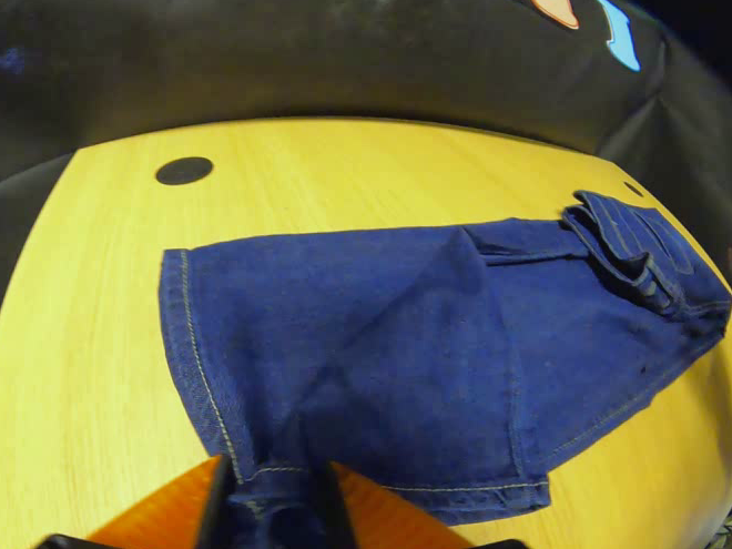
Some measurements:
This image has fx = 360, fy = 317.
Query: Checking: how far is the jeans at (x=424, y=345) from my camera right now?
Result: roughly 184 millimeters
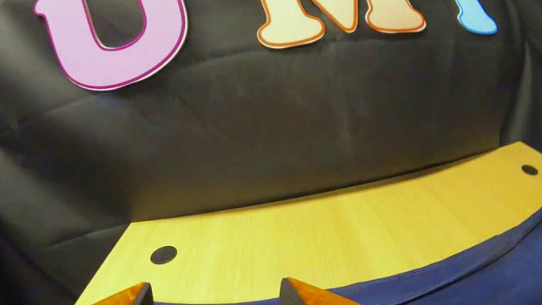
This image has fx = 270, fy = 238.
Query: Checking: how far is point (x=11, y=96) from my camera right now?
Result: roughly 345 millimeters
